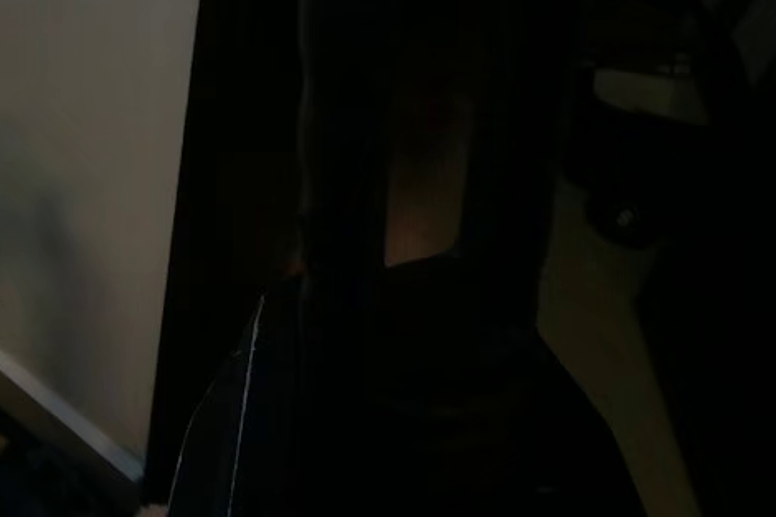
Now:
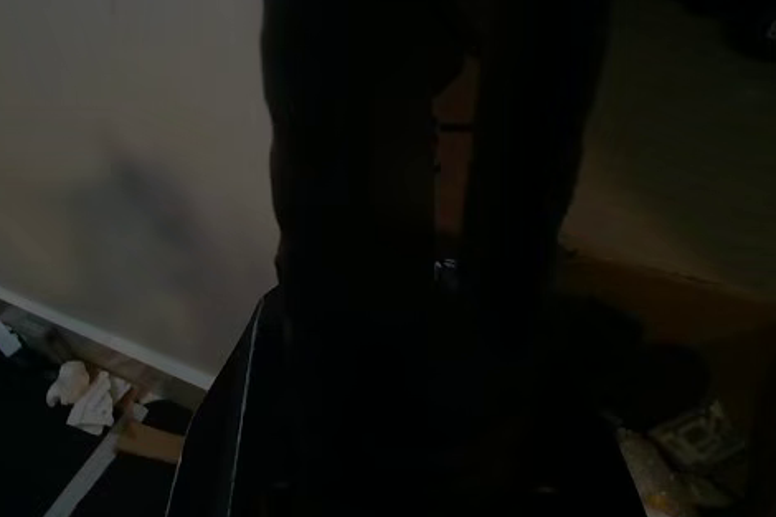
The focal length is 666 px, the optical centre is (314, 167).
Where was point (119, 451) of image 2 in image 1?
out of view
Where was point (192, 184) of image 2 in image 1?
[74, 188]
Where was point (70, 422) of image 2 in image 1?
out of view
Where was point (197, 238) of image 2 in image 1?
[60, 238]
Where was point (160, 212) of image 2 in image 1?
[34, 202]
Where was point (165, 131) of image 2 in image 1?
[67, 134]
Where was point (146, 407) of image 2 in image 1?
out of view
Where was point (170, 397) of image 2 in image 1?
out of view
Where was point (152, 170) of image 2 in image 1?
[41, 164]
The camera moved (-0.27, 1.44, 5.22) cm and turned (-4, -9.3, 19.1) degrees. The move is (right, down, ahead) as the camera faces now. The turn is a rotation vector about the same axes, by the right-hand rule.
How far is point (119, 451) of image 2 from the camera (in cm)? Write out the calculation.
Match in image 1: out of view, so can't triangulate
Depth by eye ≈ 79.8 cm
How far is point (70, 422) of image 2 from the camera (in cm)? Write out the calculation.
Match in image 1: out of view, so can't triangulate
Depth by eye ≈ 83.5 cm
